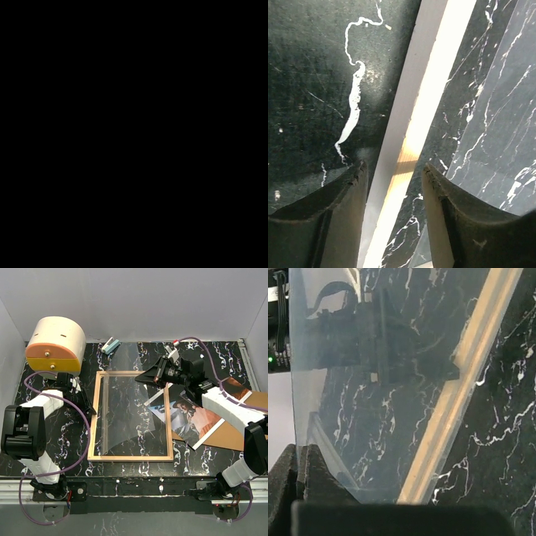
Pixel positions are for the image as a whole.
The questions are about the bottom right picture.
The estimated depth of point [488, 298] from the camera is 0.39 meters.
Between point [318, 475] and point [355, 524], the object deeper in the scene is point [318, 475].
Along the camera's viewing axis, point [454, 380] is 0.42 meters out.
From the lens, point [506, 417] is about 0.38 meters away.
